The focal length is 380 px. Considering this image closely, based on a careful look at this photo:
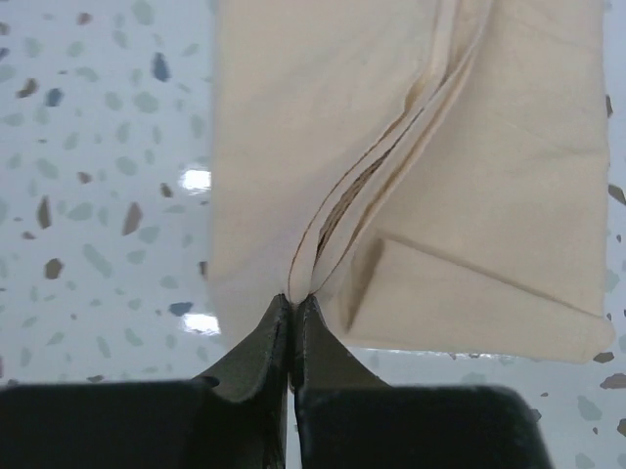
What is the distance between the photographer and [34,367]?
314 millimetres

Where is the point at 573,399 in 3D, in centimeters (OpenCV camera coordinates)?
(18.5, 11.8, 27.4)

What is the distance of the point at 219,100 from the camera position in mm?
273

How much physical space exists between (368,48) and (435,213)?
0.116 m

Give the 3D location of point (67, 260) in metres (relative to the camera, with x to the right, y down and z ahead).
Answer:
(-0.203, 0.018, 0.303)

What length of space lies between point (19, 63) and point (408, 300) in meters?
0.343

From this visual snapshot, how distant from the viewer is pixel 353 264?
0.249 m

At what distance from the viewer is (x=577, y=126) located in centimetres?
23.5

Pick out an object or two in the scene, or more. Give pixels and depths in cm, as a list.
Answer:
- cloth wrap (411, 156): 23.2 cm

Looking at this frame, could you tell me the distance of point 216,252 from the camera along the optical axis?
0.285m

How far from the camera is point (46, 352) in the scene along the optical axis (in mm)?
312

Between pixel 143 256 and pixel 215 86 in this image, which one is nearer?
pixel 215 86

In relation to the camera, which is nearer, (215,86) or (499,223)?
(499,223)

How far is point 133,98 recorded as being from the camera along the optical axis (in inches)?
11.28

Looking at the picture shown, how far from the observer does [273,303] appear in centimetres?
13.3

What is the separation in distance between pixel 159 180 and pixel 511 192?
0.249 m

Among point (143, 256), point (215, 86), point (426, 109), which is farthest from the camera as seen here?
point (143, 256)

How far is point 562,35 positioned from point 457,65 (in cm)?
6.8
